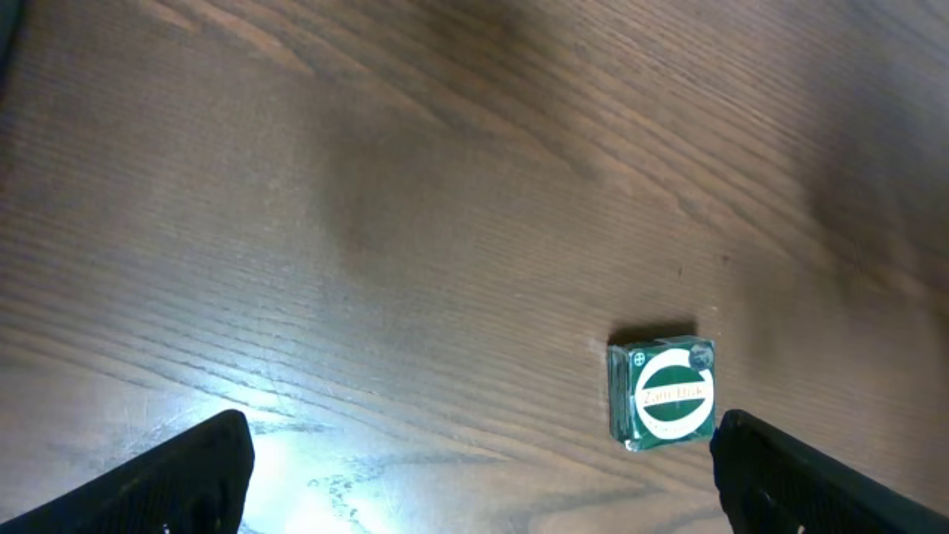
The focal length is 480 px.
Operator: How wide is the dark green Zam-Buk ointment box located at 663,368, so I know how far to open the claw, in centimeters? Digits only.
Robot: 6.5
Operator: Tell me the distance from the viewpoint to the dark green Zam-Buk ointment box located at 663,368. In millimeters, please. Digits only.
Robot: 290
